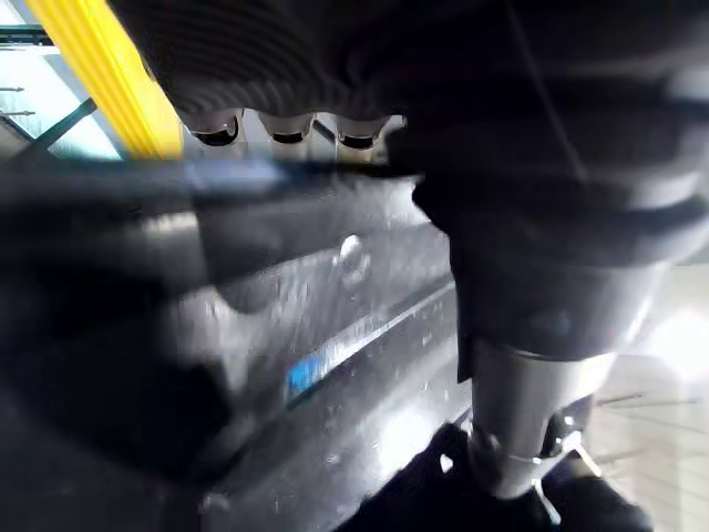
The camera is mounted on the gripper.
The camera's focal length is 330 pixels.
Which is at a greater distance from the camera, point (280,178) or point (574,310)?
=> point (280,178)
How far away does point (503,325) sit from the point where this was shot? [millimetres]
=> 74 millimeters
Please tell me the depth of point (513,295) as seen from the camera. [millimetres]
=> 68 millimeters
